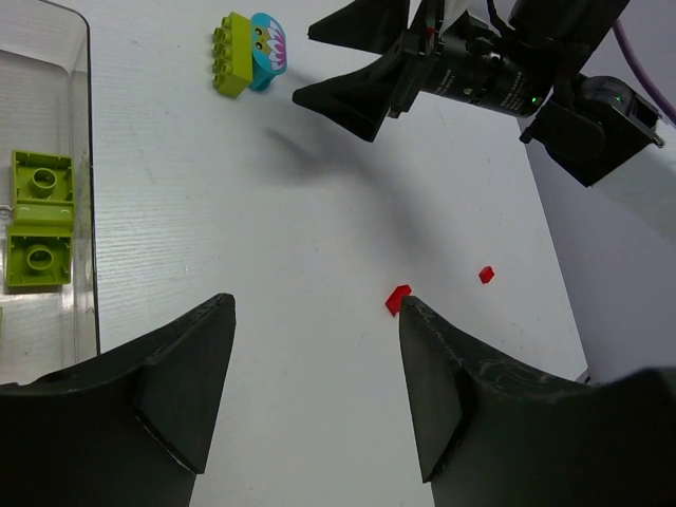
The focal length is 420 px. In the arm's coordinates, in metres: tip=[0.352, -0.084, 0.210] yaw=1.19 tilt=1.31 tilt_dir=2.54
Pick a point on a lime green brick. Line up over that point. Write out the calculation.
Lime green brick: pixel (38, 250)
Spot straight below the gripper: (146, 351)
Gap right in the picture ≈ -0.078 m
Gap up in the picture ≈ 0.050 m
Picture right, in the arm's axes = (cos(yaw), sin(yaw)) = (cos(1.19), sin(1.19)) = (0.372, 0.928)
Picture up, in the arm's axes = (-sin(yaw), cos(yaw)) = (-0.928, 0.372)
Move = gap right × picture right + gap up × picture up = -0.078 × (0.372, 0.928) + 0.050 × (-0.928, 0.372) = (-0.075, -0.054) m
Goal = tip + move = (0.352, -0.084) + (-0.075, -0.054) = (0.277, -0.138) m
Length of the move = √((-0.075)² + (-0.054)²) = 0.092 m
Lined up before the move (within 0.02 m)? 0.092 ≥ 0.02, so no
